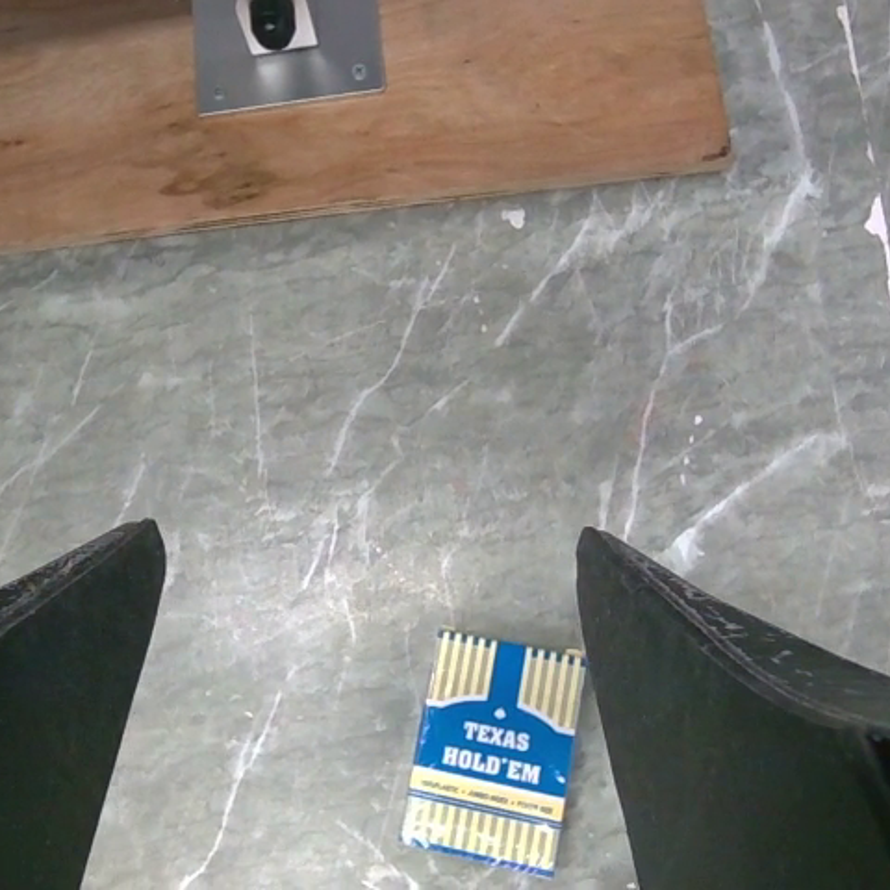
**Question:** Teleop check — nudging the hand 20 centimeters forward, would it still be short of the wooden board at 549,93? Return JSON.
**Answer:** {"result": true}

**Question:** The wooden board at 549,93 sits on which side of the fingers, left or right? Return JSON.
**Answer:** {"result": "right"}

